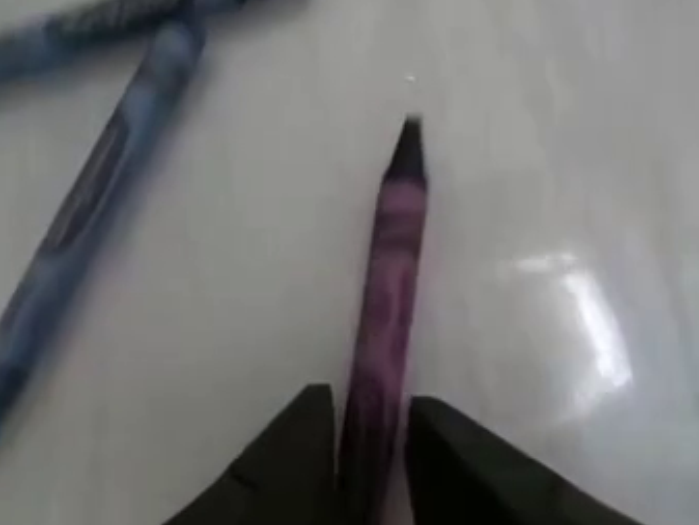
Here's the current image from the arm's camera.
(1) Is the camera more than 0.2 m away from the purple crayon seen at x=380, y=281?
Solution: No
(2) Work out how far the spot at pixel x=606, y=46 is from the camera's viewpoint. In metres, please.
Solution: 0.099 m
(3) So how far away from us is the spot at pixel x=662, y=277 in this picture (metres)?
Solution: 0.091 m
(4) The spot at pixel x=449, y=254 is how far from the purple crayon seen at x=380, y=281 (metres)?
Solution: 0.010 m
